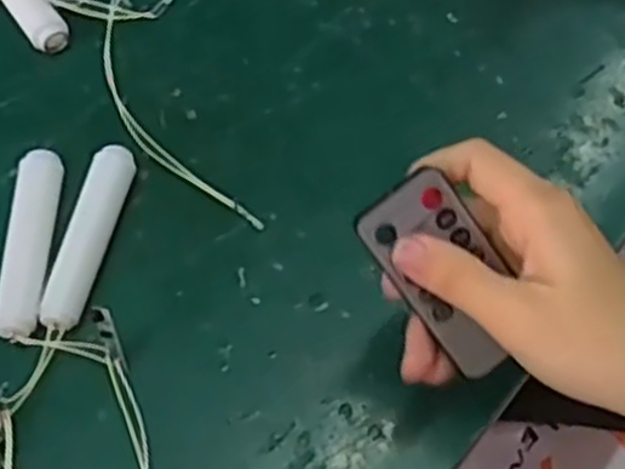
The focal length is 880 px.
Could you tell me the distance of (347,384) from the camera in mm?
376

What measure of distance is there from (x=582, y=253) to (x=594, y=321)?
0.078 feet

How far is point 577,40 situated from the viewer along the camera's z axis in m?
0.486

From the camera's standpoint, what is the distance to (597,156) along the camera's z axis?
44.0 centimetres

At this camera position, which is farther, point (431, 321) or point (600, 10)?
point (600, 10)

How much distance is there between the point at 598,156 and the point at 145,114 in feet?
0.767

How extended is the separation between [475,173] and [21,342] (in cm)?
20.4

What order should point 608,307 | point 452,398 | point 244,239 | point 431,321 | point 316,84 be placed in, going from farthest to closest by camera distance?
point 316,84 → point 244,239 → point 452,398 → point 431,321 → point 608,307

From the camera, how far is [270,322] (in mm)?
392

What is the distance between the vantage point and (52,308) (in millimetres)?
385

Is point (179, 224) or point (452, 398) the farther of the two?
point (179, 224)

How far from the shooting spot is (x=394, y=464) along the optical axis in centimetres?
35.5

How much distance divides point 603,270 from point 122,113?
263mm

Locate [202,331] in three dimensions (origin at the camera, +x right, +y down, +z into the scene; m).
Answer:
(-0.047, 0.042, 0.389)

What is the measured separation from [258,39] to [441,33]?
0.103m

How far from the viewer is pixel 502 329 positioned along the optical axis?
1.003 ft

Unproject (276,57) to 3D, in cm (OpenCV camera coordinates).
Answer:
(-1.9, -9.6, 47.4)

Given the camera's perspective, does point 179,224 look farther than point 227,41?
No

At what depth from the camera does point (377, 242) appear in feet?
1.050

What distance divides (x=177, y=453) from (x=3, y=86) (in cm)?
22.2

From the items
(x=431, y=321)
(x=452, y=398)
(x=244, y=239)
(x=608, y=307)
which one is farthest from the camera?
(x=244, y=239)

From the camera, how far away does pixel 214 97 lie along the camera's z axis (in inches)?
18.10

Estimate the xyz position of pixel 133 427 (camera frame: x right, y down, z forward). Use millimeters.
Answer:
(-71, 77, 360)
